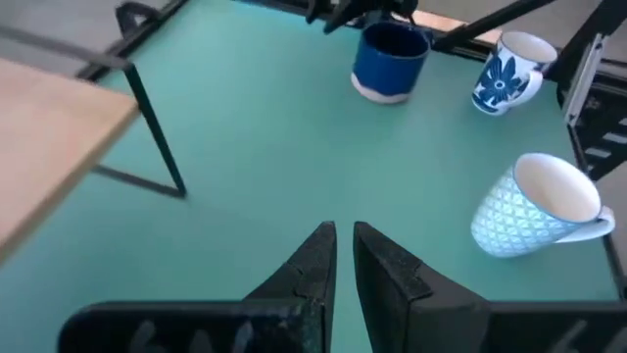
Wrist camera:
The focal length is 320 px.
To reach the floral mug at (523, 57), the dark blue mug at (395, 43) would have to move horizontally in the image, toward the right.
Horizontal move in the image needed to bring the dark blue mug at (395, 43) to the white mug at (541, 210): right.
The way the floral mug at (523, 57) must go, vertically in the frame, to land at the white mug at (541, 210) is down.
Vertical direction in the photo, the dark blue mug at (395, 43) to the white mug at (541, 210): down.
